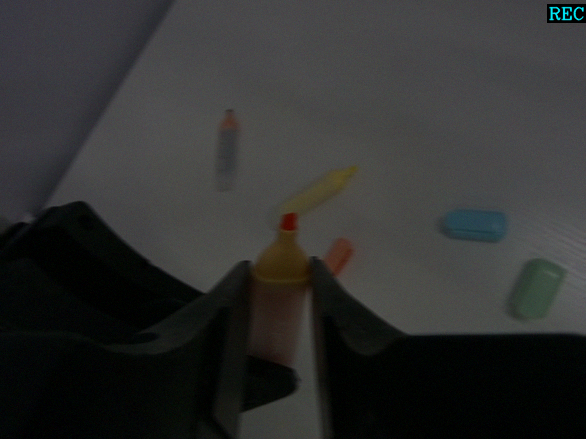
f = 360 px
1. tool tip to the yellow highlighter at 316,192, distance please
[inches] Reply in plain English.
The yellow highlighter at 316,192 lies roughly 8.5 inches from the fingertips.
